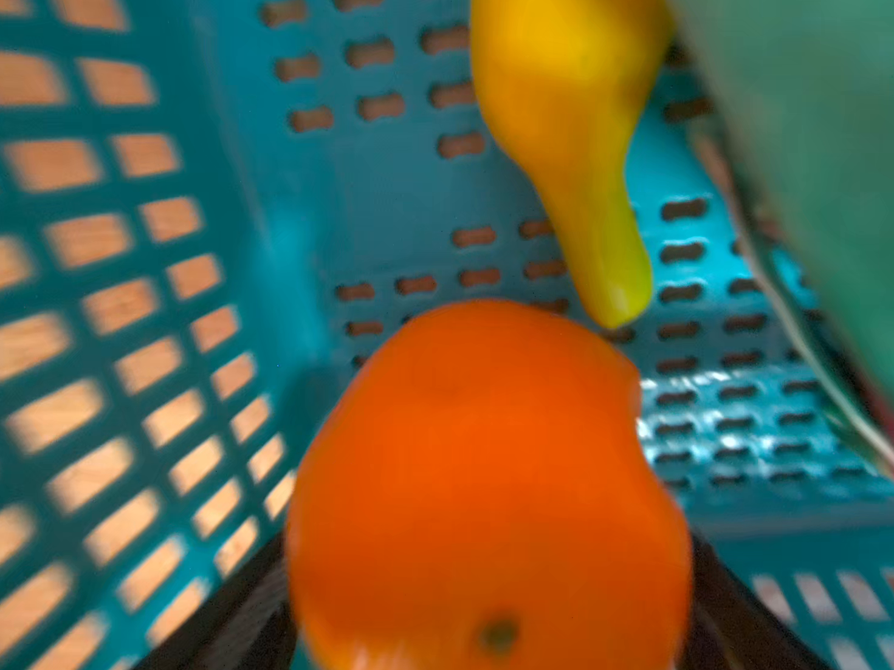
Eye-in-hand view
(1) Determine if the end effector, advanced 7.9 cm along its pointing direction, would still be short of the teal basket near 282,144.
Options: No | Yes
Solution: No
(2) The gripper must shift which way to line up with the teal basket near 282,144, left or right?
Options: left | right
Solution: left
